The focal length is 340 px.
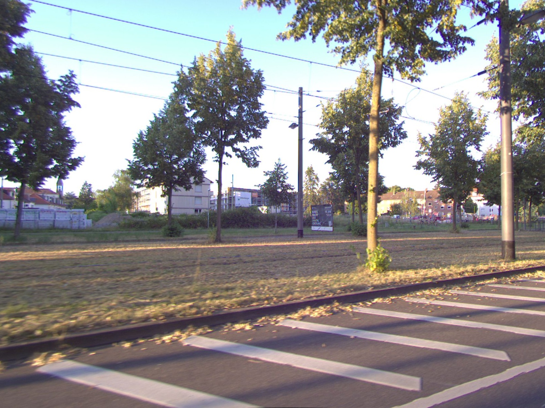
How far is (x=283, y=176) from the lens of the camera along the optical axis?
107 ft

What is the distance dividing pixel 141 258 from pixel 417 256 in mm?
8092

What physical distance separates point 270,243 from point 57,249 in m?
8.12

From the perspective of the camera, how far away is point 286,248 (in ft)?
41.0

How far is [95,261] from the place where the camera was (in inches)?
368

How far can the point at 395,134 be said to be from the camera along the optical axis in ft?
72.6

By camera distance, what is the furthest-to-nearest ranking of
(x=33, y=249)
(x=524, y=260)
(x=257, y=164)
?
(x=257, y=164) > (x=33, y=249) > (x=524, y=260)

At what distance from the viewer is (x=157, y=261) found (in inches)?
356

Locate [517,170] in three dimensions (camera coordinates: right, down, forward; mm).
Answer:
(24029, -3123, 31609)

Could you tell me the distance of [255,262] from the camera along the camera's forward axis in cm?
906

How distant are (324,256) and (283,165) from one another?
23.8 meters

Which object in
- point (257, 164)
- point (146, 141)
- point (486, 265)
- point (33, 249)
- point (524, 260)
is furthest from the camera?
point (146, 141)

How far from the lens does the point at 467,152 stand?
89.8 ft

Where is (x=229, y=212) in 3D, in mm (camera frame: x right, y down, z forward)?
(-5210, 992, 41749)

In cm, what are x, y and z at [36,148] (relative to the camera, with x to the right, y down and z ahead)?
(-1617, -365, 2401)

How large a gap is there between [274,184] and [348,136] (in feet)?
40.7

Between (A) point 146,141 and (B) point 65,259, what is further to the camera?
(A) point 146,141

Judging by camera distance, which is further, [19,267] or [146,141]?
[146,141]

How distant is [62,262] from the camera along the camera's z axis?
8.99m

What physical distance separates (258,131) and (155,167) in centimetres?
1216

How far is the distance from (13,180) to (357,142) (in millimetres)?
25081

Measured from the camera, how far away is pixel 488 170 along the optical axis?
27071mm

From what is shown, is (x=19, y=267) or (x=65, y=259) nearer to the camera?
(x=19, y=267)
